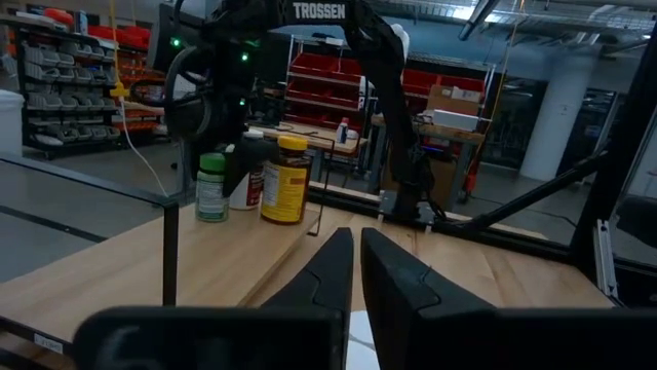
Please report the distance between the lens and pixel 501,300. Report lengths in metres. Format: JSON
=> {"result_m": 0.508}
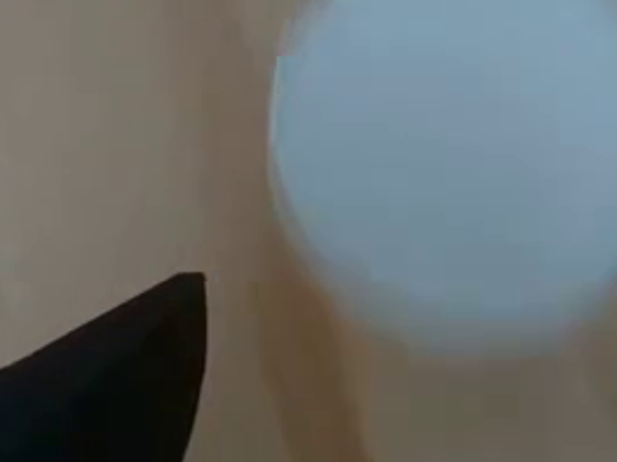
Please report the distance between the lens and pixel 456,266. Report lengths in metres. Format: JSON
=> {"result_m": 0.079}
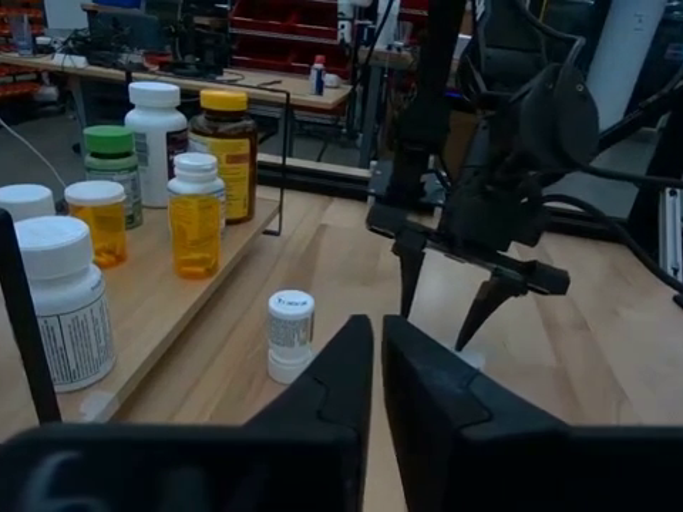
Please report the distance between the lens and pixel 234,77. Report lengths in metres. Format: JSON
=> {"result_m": 2.481}
